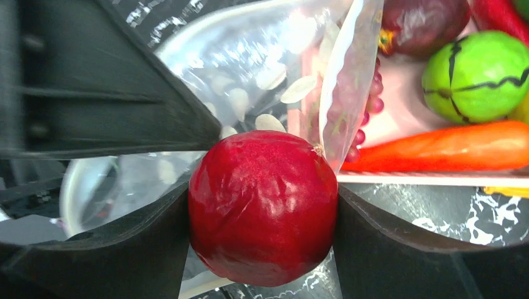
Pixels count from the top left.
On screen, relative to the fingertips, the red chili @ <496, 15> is higher.
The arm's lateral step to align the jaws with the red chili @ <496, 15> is 0.214 m to the right.
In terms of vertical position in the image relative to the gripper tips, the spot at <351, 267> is further down.
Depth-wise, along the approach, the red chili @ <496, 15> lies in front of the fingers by 0.167 m.
